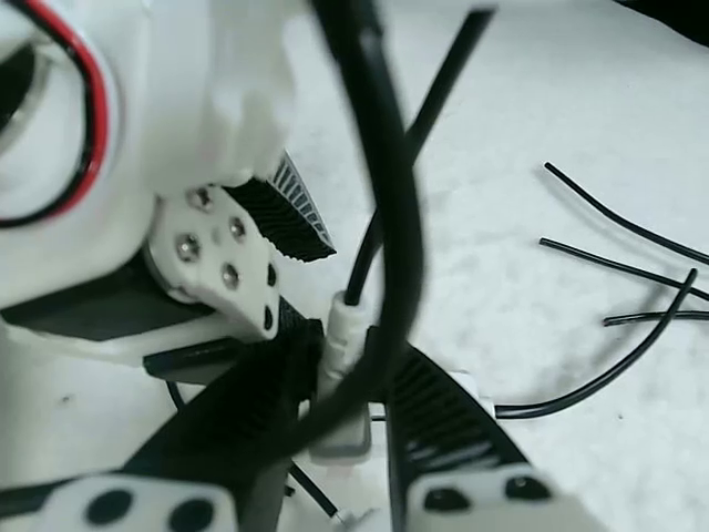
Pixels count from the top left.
distance from camera to the white plug seen at (x=335, y=334), in cm? 11.9
What's the z-distance of the point at (x=411, y=489) from the camera, in cm? 7.8
Is the point at (x=462, y=472) less than 6 centimetres away from where the picture was taken? nope
Is the point at (x=335, y=443) nearer to the point the photo was taken from than the point at (x=510, y=224)? yep
What depth does the camera see the point at (x=334, y=340) at, in cm? 12.0
Tell me how far into the scene the point at (x=269, y=378) sits, measured from the camera. Measure in cm. 10.9
Tell me if the point at (x=496, y=264) is beyond 10 centimetres from the camera. yep
